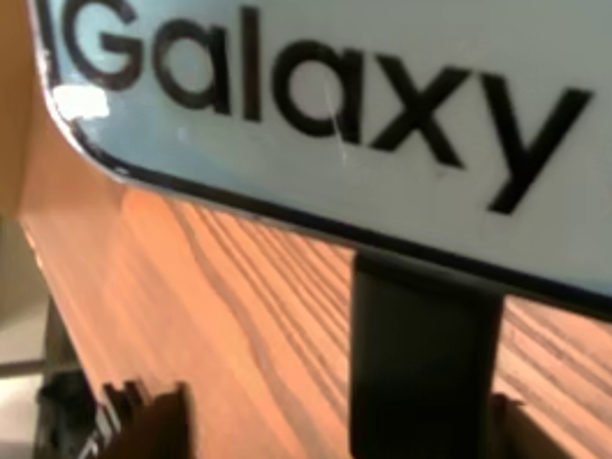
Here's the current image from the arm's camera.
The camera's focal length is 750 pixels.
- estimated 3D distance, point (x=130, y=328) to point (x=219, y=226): 5.6 in
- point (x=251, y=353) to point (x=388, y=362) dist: 10.5 in
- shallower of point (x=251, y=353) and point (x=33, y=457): point (x=251, y=353)
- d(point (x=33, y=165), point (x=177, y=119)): 27.3 in
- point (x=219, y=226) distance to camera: 14.0 in
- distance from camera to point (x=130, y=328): 18.3 in
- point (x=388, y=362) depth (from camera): 2.6 in
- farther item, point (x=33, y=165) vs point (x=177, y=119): point (x=33, y=165)
